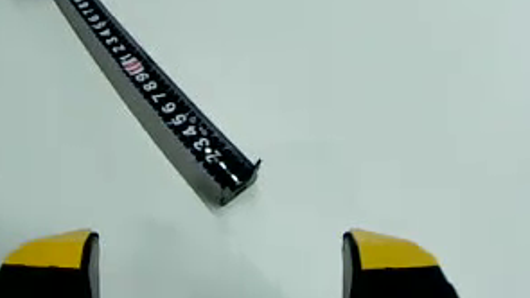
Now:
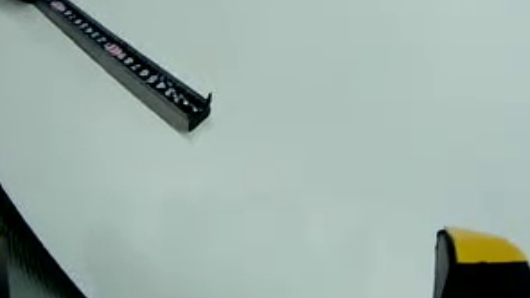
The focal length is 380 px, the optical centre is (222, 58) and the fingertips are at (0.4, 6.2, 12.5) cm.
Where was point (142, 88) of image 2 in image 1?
[163, 131]
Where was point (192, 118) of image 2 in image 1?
[228, 188]
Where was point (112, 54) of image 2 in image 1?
[128, 73]
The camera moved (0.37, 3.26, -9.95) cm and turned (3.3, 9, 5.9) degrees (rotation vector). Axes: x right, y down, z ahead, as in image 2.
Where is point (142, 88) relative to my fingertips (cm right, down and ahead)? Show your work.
Same point in image 1: (163, 131)
Lens distortion: small
Without the rotation = (163, 131) rotated by (-3.3, -9, -5.9) degrees = (108, 166)
Shift in y = 166 - 88 = 78 px
Pixels from centre = 166 - 58 = 108 px
Depth = (focal length * move down - pixels from centre * move ahead) / shift = (380 * 3.26 - 108 * (-9.95)) / 78 = (1238.8 - (-1074.6)) / 78 = 2313.4 / 78 = 29.7 cm
Right of the camera = (x - centre x) * depth / focal length = (142 - 222) * 29.7 / 380 = -6.3 cm
Down from the camera = (y - centre y) * depth / focal length = (88 - 58) * 29.7 / 380 = 2.3 cm
Offset = (right, down, depth) - fingertips = (-6.3, 2.3, 29.7) - (0.4, 6.2, 12.5) = (-6.7, -3.9, 17.2) cm
Would the fingertips close on that exact spot? no
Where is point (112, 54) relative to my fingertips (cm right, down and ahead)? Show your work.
Same point in image 1: (128, 73)
Lens distortion: small
Without the rotation = (128, 73) rotated by (-3.3, -9, -5.9) degrees = (64, 110)
Shift in y = 110 - 54 = 56 px
Pixels from centre = 110 - 58 = 52 px
Depth = (focal length * move down - pixels from centre * move ahead) / shift = (380 * 3.26 - 52 * (-9.95)) / 56 = (1238.8 - (-517.4)) / 56 = 1756.2 / 56 = 31.4 cm
Right of the camera ~ -9.4 cm
Down from the camera ~ -0.3 cm
Offset = (right, down, depth) - fingertips = (-9.4, -0.3, 31.4) - (0.4, 6.2, 12.5) = (-9.8, -6.5, 18.9) cm
Would the fingertips close on that exact spot? no
